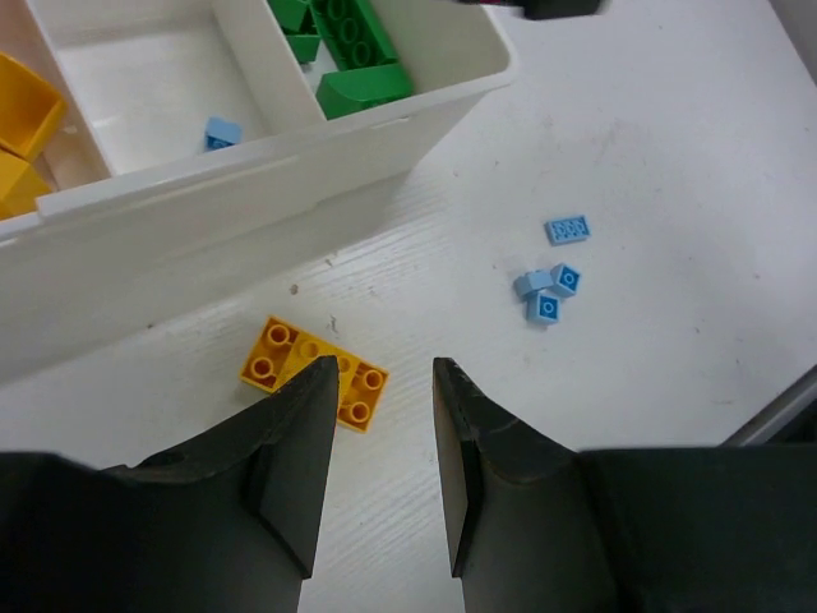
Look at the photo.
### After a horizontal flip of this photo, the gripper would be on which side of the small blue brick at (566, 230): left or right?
Right

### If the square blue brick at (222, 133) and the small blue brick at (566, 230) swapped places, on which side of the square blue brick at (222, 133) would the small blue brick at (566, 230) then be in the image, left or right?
Left

